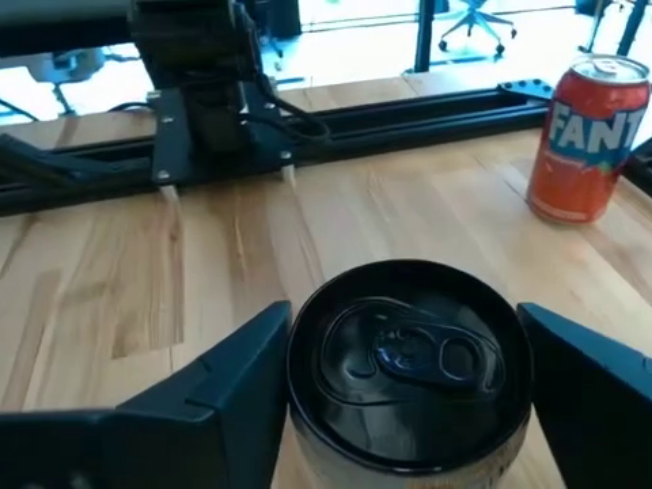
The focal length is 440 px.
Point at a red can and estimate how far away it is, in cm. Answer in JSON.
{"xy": [599, 102], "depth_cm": 29.6}
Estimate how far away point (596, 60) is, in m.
0.317
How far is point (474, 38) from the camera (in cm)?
323.9
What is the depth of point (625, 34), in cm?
286.9
